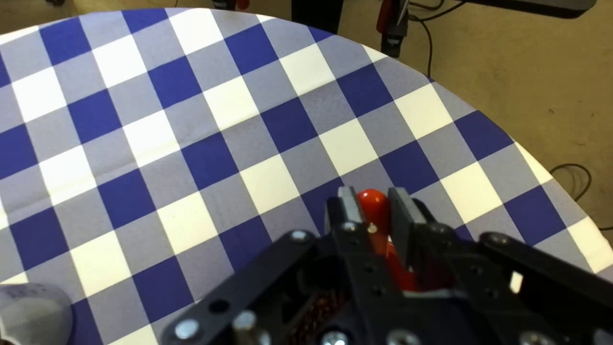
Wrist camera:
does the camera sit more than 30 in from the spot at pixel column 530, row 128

Yes.

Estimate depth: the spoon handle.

No spoon handle in view.

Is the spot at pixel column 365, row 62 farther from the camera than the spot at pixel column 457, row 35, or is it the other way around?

The spot at pixel column 457, row 35.

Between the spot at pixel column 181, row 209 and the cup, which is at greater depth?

The spot at pixel column 181, row 209.

